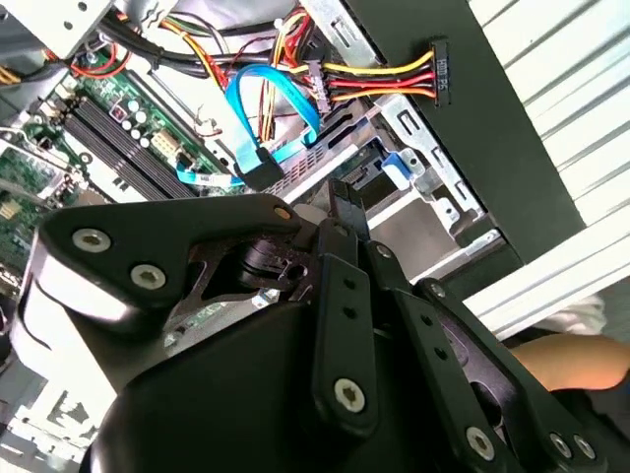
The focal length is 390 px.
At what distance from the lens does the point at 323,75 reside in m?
0.156

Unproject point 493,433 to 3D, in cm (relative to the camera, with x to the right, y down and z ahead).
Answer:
(3.3, 3.7, 7.2)

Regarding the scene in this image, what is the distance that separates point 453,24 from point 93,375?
16.3 cm

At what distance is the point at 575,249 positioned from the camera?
41.6 centimetres

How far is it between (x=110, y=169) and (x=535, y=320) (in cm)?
49.3

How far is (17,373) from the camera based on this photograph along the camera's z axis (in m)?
0.328

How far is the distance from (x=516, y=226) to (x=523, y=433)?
132 millimetres

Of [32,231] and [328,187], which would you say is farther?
[32,231]

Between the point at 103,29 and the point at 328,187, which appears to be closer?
the point at 328,187

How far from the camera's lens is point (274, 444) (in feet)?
0.195

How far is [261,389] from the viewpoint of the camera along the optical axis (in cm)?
6.7

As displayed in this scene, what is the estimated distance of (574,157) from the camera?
1.196 ft

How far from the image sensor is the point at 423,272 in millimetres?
218

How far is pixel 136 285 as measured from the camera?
0.068 meters

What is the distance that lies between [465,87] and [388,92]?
3.4cm

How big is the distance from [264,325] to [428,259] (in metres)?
0.191

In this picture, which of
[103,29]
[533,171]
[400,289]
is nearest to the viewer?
[400,289]

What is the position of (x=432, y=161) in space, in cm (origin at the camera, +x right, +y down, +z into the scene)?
(5.6, -3.4, 18.2)

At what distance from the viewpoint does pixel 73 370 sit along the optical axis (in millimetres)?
71

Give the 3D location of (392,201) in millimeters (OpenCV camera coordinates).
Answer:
(43, -18, 211)

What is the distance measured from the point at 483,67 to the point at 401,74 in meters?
0.037

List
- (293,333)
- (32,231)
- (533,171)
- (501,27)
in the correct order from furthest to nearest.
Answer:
(32,231), (501,27), (533,171), (293,333)
